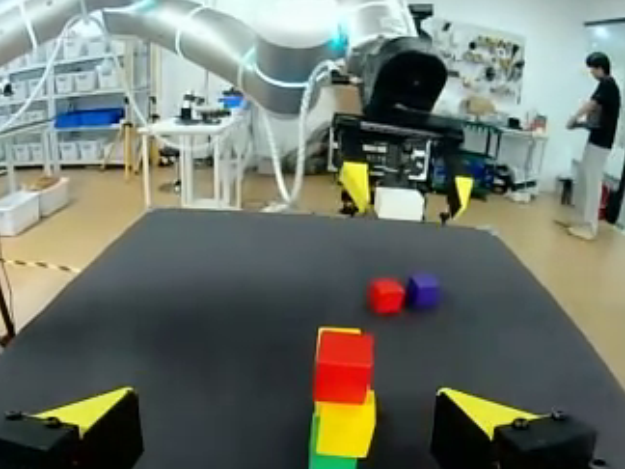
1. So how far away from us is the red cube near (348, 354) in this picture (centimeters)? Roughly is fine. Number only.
22
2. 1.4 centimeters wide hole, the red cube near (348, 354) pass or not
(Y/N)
N
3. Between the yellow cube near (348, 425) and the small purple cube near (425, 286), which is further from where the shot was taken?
small purple cube
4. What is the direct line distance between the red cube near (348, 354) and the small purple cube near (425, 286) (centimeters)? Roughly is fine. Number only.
29
